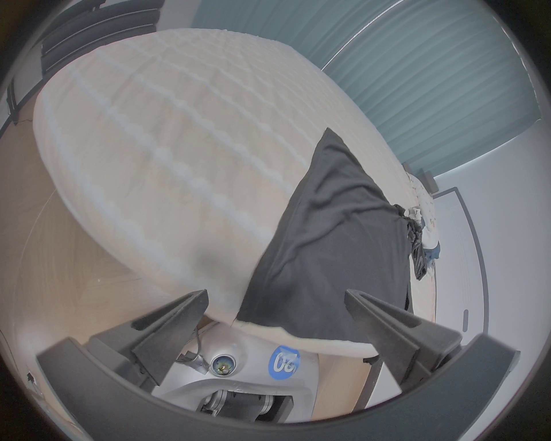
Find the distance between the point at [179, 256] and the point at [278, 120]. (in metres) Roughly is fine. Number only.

0.27

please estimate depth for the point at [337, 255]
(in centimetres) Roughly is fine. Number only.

21

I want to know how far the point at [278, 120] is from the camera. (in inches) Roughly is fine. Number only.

10

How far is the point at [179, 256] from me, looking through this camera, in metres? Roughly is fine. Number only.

0.12

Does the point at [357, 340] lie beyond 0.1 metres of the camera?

Yes.

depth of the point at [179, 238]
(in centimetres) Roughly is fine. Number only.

12

